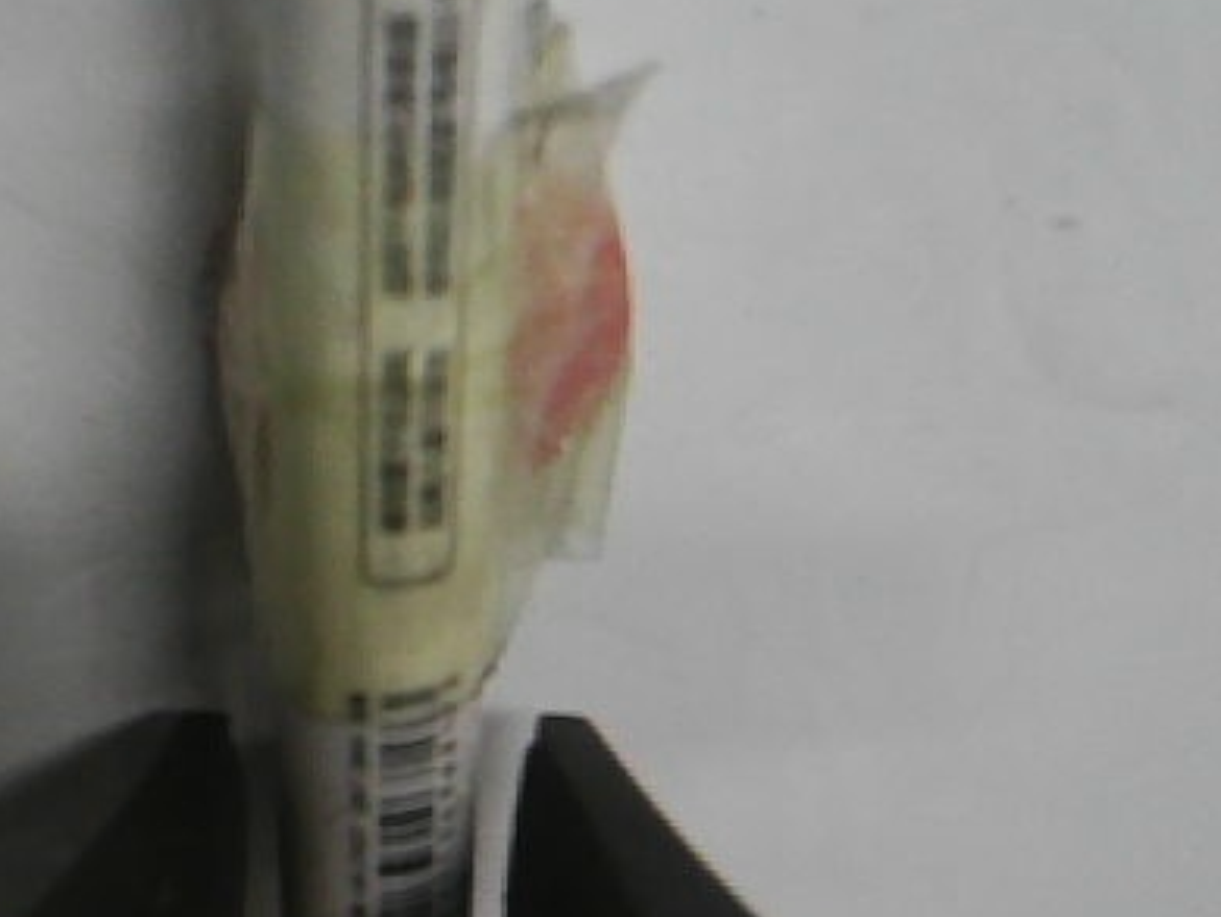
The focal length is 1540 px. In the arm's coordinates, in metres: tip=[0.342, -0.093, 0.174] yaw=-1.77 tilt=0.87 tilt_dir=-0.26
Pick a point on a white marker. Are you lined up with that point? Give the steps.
White marker: pixel (399, 327)
Going straight down, the gripper lands at: (379, 826)
Offset right in the picture ≈ -0.004 m
Offset up in the picture ≈ 0.016 m
Picture right, in the arm's axes = (cos(yaw), sin(yaw)) = (cos(-1.77), sin(-1.77)) = (-0.198, -0.980)
Picture up, in the arm's axes = (-sin(yaw), cos(yaw)) = (0.980, -0.198)
Move = offset right × picture right + offset up × picture up = -0.004 × (-0.198, -0.980) + 0.016 × (0.980, -0.198) = (0.016, 0.001) m
New position = tip + move = (0.342, -0.093) + (0.016, 0.001) = (0.358, -0.092) m
Length of the move = √(0.016² + 0.001²) = 0.016 m
Lined up (within 0.02 m)? 0.016 < 0.02, so yes
